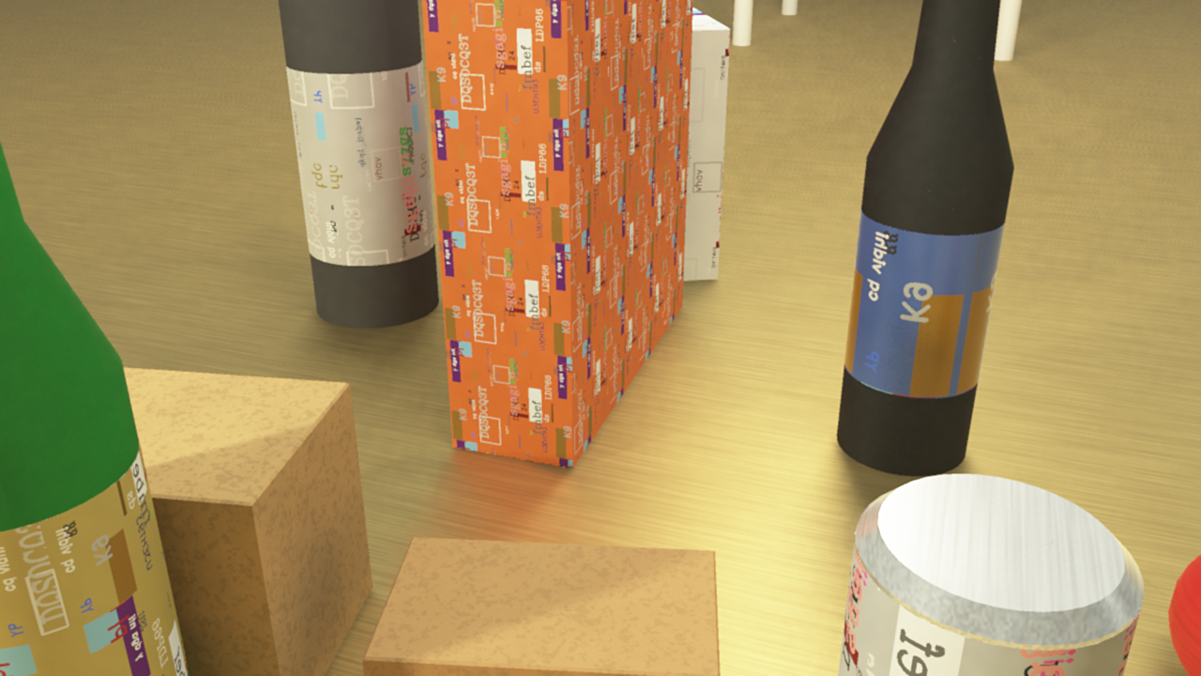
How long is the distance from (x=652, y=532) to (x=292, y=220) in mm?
492

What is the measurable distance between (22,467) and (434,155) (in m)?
0.235

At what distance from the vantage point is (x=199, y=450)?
318mm

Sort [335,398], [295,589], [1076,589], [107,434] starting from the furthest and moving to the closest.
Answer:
[335,398]
[295,589]
[107,434]
[1076,589]

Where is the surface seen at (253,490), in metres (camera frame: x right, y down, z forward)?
(-0.100, 0.044, 0.298)

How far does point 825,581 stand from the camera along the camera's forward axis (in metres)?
0.401

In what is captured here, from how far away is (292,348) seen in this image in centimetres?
59.4

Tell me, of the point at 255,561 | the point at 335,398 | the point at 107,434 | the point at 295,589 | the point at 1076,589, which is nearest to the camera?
the point at 1076,589

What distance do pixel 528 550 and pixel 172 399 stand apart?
13.1 centimetres

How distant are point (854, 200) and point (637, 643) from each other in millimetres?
616

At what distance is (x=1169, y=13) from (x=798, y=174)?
140.8 centimetres

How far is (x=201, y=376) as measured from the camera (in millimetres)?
364

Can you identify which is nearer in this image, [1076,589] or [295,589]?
[1076,589]

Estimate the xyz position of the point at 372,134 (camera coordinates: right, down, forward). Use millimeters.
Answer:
(-127, -113, 574)

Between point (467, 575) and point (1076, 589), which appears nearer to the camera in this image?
point (1076, 589)

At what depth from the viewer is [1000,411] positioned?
1.724ft

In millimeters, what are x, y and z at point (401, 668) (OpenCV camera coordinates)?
(-59, 97, 306)

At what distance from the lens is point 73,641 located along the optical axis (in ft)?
0.830

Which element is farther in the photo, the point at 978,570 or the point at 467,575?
the point at 467,575

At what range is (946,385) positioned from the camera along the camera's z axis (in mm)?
451

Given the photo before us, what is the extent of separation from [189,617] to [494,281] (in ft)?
0.626

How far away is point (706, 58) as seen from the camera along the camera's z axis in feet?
2.067

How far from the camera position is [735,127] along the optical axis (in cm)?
109.5
